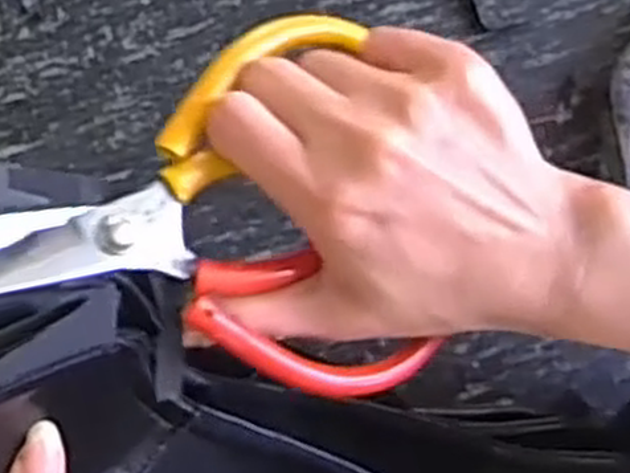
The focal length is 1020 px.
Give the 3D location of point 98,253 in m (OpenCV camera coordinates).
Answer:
(-0.064, 0.005, 0.300)

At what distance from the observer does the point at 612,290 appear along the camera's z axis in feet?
1.08

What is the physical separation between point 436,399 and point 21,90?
23.6 cm

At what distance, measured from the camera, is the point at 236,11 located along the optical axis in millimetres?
495

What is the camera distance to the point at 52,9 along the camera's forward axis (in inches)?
18.99

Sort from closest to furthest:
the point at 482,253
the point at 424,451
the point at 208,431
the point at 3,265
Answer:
the point at 3,265 → the point at 482,253 → the point at 208,431 → the point at 424,451

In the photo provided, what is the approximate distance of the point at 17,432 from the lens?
29.6 centimetres

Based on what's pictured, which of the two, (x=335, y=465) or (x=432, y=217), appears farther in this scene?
(x=335, y=465)

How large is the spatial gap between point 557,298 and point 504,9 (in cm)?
22.8

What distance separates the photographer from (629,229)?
1.080 feet

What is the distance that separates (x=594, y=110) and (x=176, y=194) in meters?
0.26

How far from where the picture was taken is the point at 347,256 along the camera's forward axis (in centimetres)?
31.5

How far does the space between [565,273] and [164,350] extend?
128 mm

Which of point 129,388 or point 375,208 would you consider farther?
point 129,388

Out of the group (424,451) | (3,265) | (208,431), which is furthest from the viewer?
(424,451)

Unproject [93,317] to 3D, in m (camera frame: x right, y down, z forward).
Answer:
(-0.063, 0.023, 0.287)

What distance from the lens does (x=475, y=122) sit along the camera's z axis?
1.038ft

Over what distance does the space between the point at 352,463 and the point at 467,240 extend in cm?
11.6

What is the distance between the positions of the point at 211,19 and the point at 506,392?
22.1 centimetres

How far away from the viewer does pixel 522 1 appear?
1.697 ft

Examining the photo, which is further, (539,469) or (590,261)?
(539,469)

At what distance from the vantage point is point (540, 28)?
515mm

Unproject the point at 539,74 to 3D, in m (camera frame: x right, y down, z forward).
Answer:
(0.106, -0.077, 0.507)
